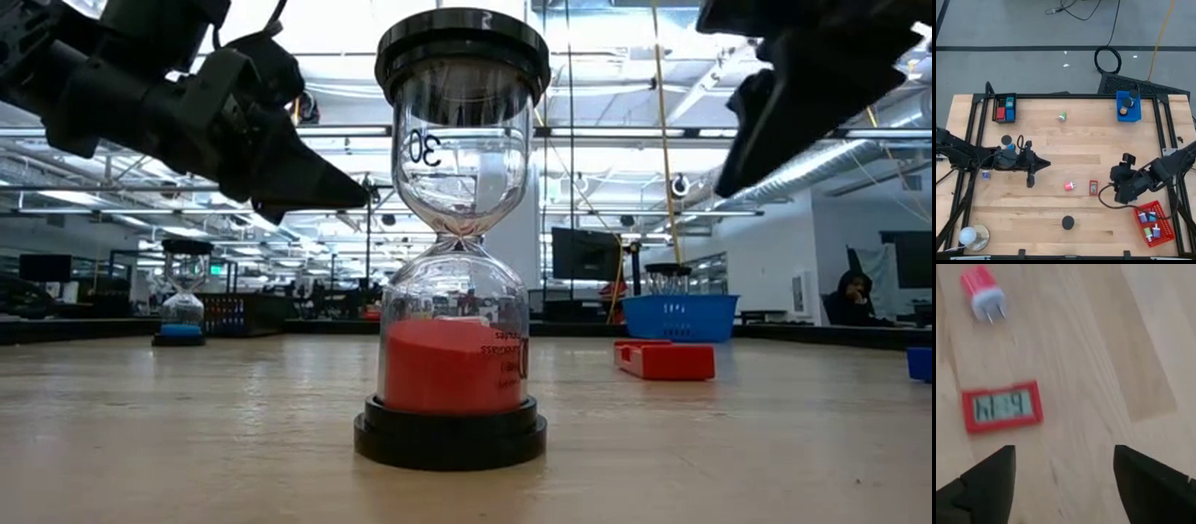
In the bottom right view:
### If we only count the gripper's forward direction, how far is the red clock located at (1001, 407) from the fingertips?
I'd say 0.105 m.

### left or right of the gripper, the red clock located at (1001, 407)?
Hmm, left.

